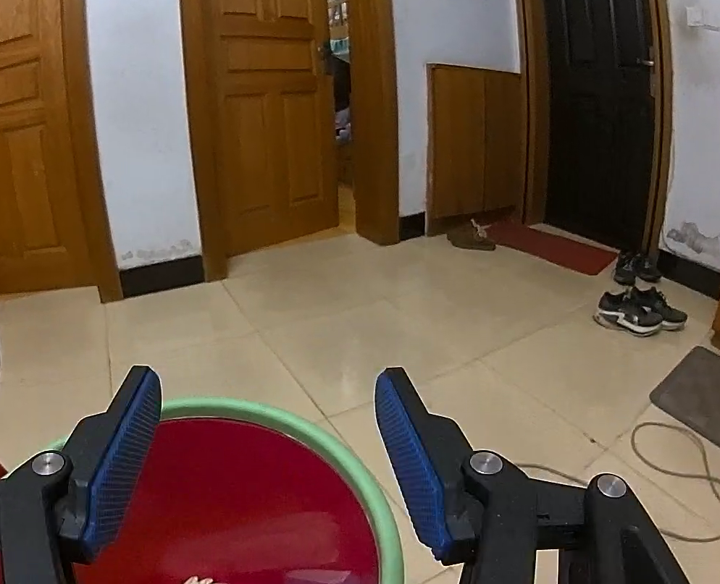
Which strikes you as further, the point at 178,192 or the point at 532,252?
the point at 532,252

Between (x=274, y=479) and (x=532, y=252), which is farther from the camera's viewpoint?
(x=532, y=252)

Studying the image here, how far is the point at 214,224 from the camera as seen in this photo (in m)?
1.722

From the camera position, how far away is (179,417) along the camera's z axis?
27.4 cm

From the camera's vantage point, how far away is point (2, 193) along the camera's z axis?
1414mm

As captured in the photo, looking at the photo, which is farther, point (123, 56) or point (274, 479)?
point (123, 56)

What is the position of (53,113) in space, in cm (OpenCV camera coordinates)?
(-119.5, -70.9, 137.0)

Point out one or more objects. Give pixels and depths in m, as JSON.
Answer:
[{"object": "black door", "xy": [597, 69], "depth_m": 1.964}]

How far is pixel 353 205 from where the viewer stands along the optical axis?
2.584 metres

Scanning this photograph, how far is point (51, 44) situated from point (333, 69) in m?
1.418

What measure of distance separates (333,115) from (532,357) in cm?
162.4

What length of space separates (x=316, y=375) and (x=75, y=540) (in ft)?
3.884

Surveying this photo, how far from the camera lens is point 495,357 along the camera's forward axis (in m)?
1.294

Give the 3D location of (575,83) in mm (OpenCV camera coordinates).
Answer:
(1278, -1118, 2128)

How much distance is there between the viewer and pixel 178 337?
4.524ft

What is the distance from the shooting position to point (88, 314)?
1.474 metres

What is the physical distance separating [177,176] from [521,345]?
4.476ft

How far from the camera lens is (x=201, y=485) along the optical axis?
28.6 centimetres
